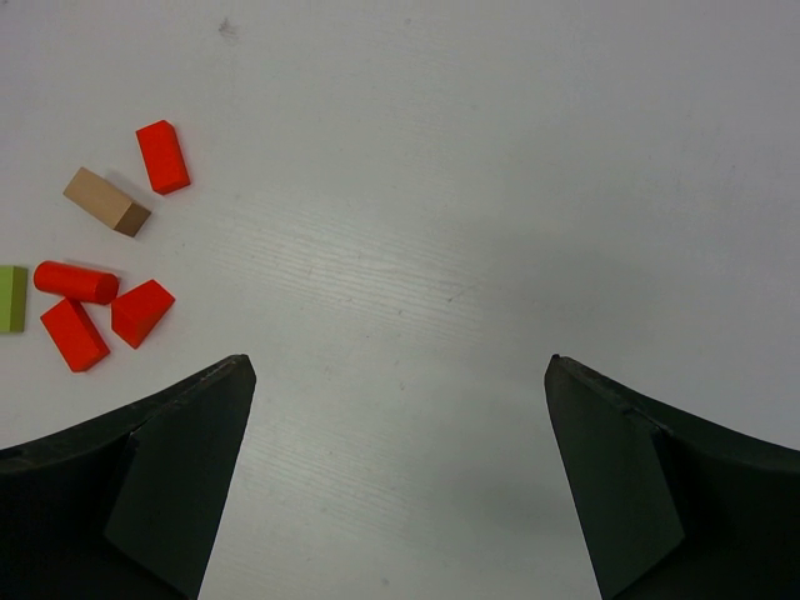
If the photo were flipped horizontally, which side would the red rectangular block @ <163, 155> be on, left or right?
A. left
B. right
B.
Sorting by position in the frame with the lowest in the image listed first, which of the red rectangular block @ <163, 155> or the red cylinder @ <81, 284> comes first?
A. the red rectangular block
B. the red cylinder
B.
Which way, right or left, should a helper shove the tan block @ <109, 205>, as seen by the camera, so the gap between it and the gripper shrinks?
A. right
B. left
A.
Where would you grab the red cylinder @ <81, 284>, its right or left side, to pull it in toward the middle of the image?
A. left
B. right
B.
Turning the picture 90 degrees anticlockwise into portrait, which half would hold the red cylinder @ <81, 284>, the top or bottom?
A. top
B. bottom
B.
